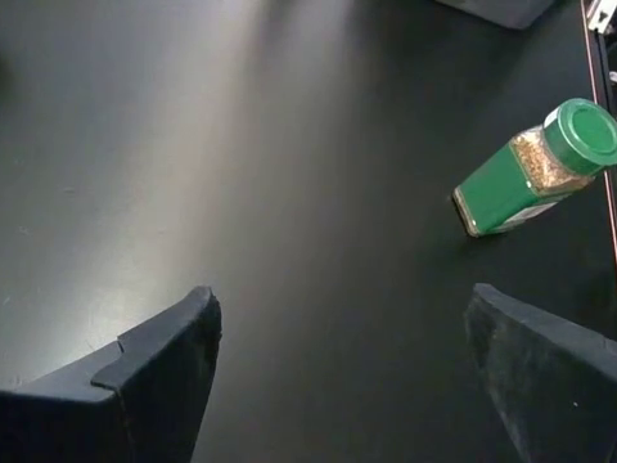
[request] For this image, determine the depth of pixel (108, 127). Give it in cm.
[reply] 28.2
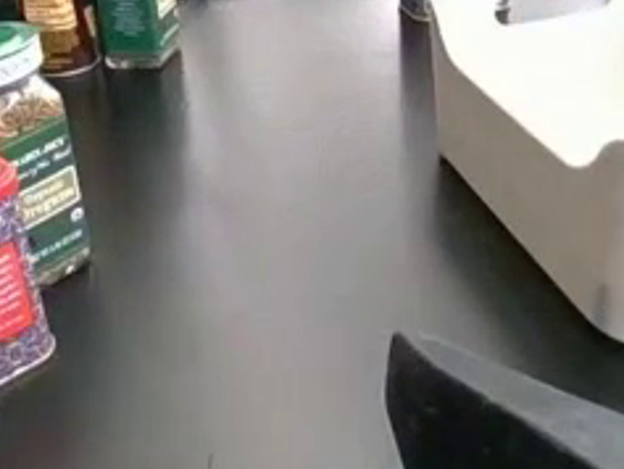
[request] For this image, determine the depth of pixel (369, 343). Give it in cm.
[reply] 32.8
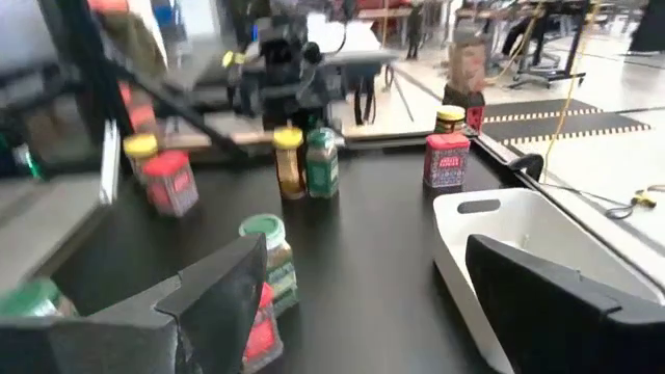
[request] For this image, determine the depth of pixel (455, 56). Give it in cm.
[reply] 341.5
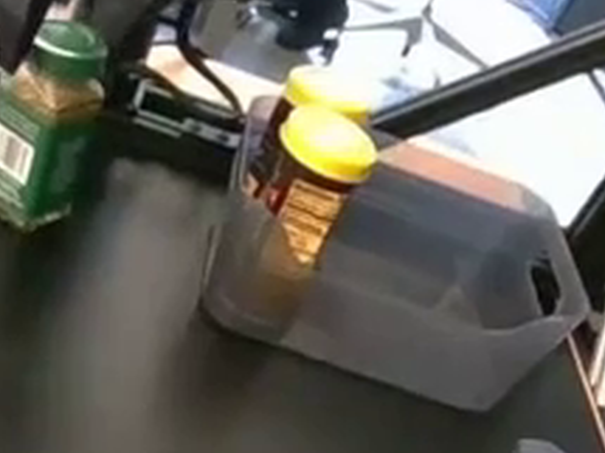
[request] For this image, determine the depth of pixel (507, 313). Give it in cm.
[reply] 57.2
